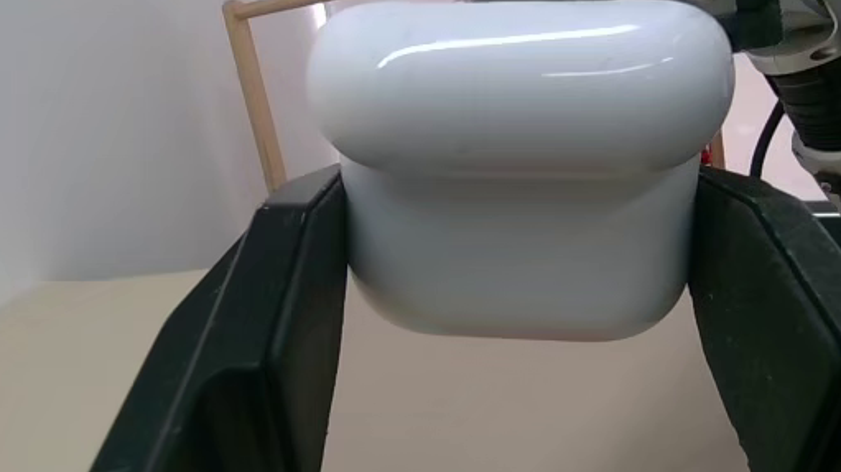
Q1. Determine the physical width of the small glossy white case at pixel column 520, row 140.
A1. Approximately 48 mm.

